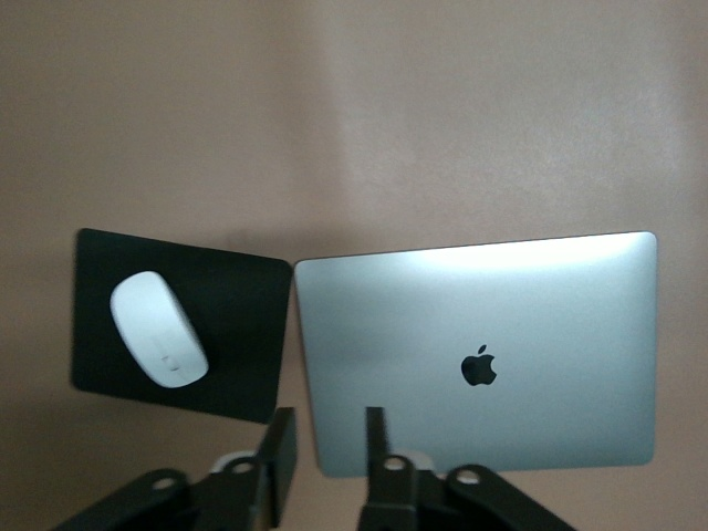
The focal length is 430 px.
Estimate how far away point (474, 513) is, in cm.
9.8
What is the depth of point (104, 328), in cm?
40.7
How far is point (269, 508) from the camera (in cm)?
12.0
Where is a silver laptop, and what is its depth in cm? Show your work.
Position in the image: (505, 356)
Opposite edges: (308, 371), (655, 347)
Span in pixels = sqrt((655 - 308)^2 + (371 - 347)^2) = 348 px
Actual span ≈ 30.5 cm
Depth = focal length * actual span / span in pixels = 430 * 30.5 / 348 = 37.7 cm
